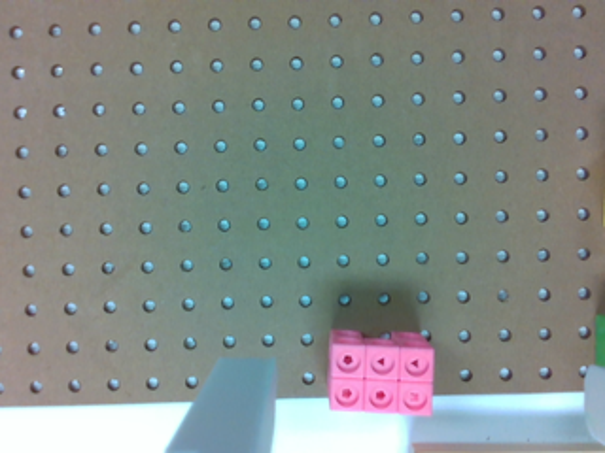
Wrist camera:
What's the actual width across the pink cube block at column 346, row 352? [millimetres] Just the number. 20
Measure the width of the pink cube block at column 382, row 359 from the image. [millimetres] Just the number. 20
